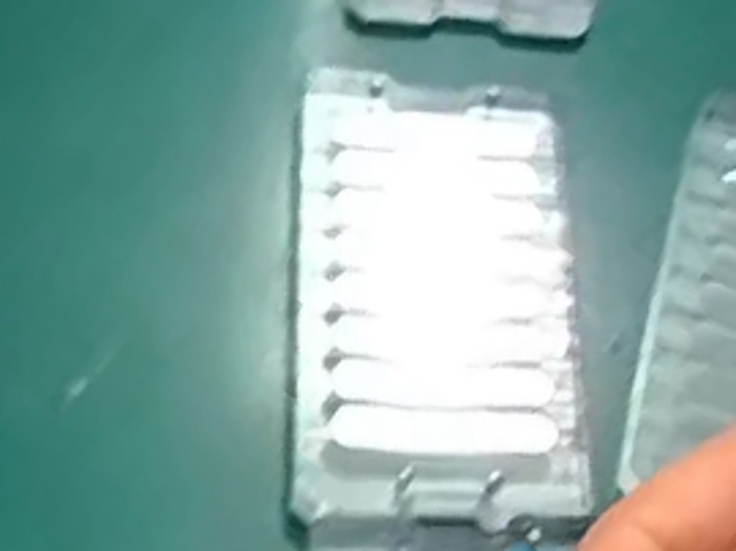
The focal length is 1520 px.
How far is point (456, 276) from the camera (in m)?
0.361
